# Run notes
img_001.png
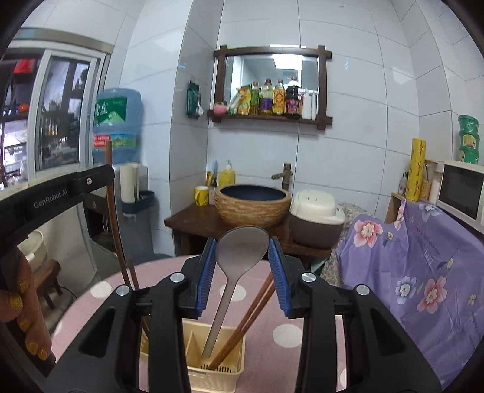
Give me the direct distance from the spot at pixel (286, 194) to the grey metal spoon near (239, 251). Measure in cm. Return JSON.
{"answer_cm": 83.6}
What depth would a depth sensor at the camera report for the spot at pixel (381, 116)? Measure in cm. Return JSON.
{"answer_cm": 84.7}
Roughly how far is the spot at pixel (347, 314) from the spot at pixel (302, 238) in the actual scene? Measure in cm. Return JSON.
{"answer_cm": 67.3}
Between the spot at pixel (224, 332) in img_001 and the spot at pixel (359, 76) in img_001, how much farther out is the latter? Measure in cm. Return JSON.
{"answer_cm": 62.2}
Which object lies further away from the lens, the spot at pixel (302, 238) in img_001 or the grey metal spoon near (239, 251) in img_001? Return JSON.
{"answer": "spot at pixel (302, 238) in img_001"}
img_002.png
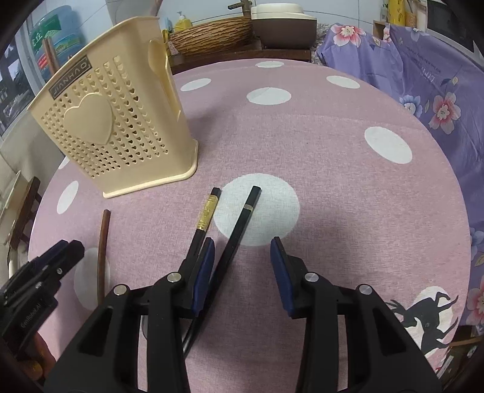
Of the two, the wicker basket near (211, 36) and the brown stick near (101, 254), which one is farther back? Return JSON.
{"answer": "wicker basket"}
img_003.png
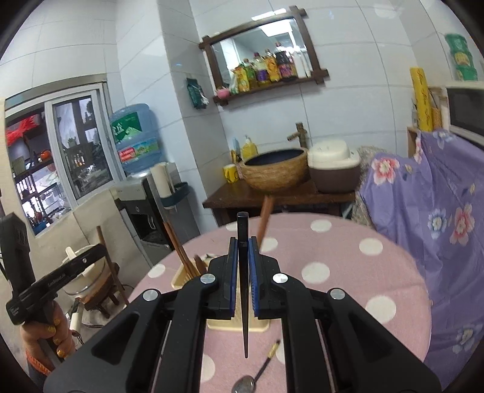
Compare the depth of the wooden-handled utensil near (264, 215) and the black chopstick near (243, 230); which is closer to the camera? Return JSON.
{"answer": "black chopstick"}
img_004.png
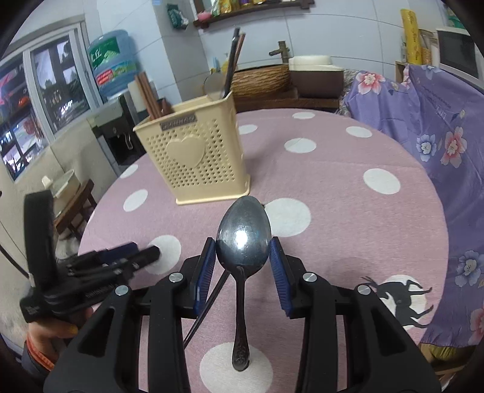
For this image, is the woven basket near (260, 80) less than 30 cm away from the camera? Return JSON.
{"answer": false}
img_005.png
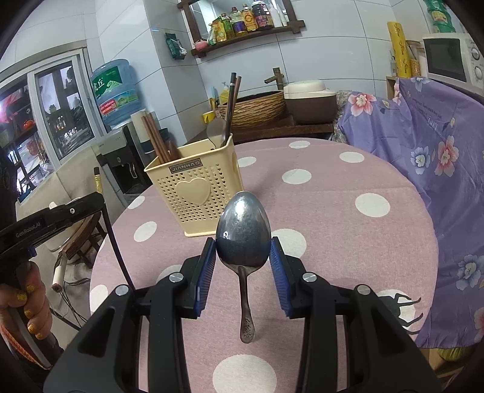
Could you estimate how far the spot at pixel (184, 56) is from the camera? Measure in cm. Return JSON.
{"answer_cm": 86.6}
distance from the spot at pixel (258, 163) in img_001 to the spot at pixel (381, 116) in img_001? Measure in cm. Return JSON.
{"answer_cm": 87.8}
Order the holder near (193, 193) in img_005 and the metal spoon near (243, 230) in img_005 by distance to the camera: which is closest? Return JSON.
{"answer": "metal spoon"}
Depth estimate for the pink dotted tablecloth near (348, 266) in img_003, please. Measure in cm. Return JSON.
{"answer_cm": 37.6}
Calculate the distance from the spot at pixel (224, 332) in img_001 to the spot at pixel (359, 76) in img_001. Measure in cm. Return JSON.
{"answer_cm": 135.6}
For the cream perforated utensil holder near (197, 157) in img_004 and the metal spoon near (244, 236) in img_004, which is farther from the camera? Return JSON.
{"answer": "cream perforated utensil holder"}
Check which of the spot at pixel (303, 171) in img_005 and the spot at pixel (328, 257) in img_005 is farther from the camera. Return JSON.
{"answer": "spot at pixel (303, 171) in img_005"}
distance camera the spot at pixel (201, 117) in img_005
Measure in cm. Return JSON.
{"answer_cm": 115.6}
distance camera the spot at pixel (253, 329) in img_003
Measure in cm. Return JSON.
{"answer_cm": 29.6}
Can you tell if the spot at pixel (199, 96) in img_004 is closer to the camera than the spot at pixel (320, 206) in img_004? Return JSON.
{"answer": false}
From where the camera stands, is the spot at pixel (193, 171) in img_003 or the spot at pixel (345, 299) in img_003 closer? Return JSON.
{"answer": "spot at pixel (345, 299) in img_003"}
